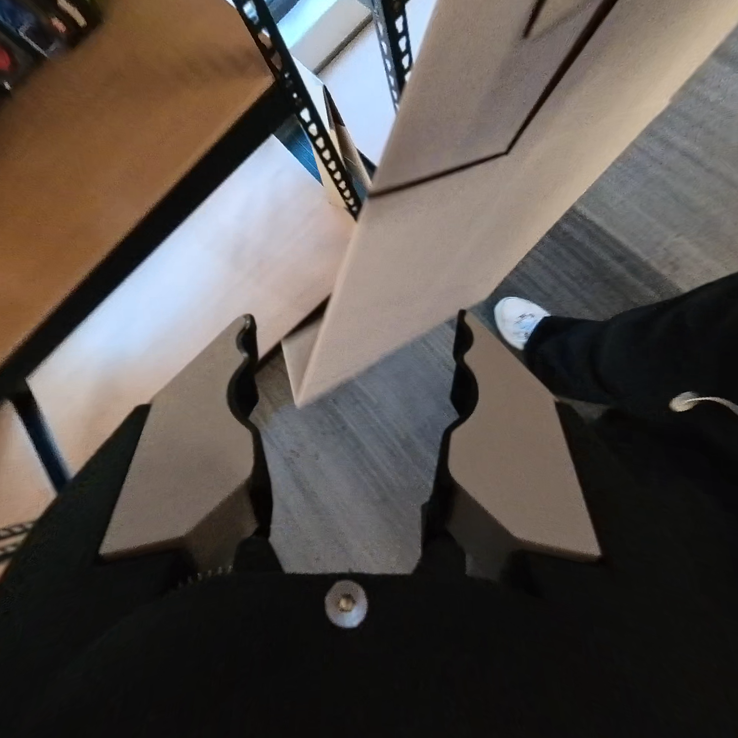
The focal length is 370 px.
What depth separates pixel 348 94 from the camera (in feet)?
3.547

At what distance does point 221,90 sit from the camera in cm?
47.2

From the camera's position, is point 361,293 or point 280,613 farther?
point 361,293

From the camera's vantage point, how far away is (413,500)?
1.009 metres

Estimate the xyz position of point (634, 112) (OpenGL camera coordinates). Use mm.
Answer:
(189, 184, -258)

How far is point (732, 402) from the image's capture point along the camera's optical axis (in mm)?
324

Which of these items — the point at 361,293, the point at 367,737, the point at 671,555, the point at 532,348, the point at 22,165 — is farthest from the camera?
the point at 532,348

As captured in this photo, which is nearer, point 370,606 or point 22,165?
point 370,606

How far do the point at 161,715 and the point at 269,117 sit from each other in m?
0.613

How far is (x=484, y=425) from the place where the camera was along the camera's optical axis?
3.35 inches

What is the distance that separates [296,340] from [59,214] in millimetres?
408

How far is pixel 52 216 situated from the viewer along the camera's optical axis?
0.526 metres

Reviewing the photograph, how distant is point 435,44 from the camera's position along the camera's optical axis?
11.4cm

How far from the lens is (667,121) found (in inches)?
37.36

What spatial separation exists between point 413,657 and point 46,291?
0.679 meters

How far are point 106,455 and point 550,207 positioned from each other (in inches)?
14.13

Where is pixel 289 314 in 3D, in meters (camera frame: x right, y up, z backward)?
(-0.232, 0.162, -1.051)

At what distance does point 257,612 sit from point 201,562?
2.1 cm

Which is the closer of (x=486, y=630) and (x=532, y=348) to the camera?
(x=486, y=630)

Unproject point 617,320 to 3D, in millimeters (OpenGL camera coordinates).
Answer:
(361, 73, -545)

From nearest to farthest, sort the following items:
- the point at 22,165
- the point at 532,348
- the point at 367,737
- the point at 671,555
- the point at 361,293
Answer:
the point at 367,737 < the point at 671,555 < the point at 361,293 < the point at 22,165 < the point at 532,348

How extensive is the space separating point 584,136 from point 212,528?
0.306 meters

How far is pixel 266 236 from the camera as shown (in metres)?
1.096
